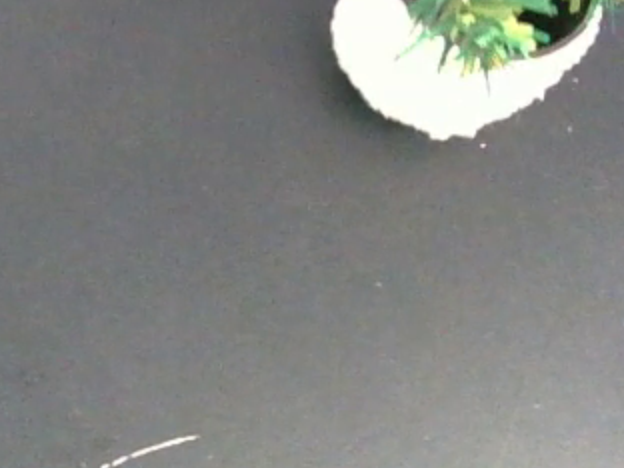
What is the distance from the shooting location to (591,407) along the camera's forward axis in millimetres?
364

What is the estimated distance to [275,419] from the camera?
339 millimetres

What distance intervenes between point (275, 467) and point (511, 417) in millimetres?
109

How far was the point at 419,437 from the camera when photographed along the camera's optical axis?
348 millimetres

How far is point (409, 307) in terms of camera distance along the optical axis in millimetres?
363

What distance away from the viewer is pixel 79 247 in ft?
1.130

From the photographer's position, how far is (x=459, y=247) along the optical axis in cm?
37.4

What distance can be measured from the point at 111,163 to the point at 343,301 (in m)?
0.124

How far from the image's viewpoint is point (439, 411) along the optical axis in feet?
1.156

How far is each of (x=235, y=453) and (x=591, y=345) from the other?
0.172 metres

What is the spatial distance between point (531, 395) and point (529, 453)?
26mm

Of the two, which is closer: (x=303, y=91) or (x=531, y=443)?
(x=531, y=443)

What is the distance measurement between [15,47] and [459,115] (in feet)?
0.683

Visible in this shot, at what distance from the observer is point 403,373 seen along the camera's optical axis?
0.354 m

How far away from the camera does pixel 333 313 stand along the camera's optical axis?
0.356 m

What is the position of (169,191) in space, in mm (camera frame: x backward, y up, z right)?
(-358, 20, -66)

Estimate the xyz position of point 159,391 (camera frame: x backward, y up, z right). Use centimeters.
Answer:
(-33.4, -6.8, -6.6)

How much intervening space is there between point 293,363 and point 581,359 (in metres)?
0.134

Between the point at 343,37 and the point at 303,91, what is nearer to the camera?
the point at 343,37

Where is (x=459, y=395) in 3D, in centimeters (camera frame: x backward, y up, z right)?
(-35.6, -7.2, 6.5)

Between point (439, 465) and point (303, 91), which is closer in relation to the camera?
point (439, 465)
